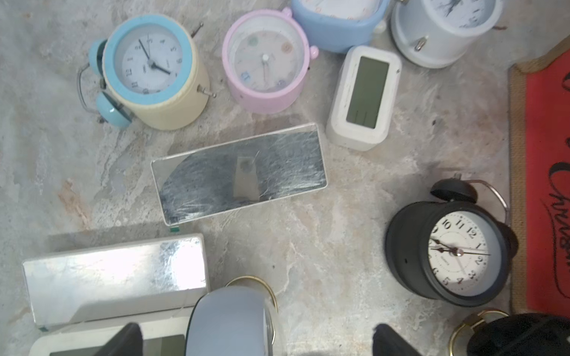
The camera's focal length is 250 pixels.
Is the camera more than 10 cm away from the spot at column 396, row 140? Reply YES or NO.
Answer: YES
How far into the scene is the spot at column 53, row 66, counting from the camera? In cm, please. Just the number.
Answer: 25.2
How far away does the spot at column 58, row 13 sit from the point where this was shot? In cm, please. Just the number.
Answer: 26.0
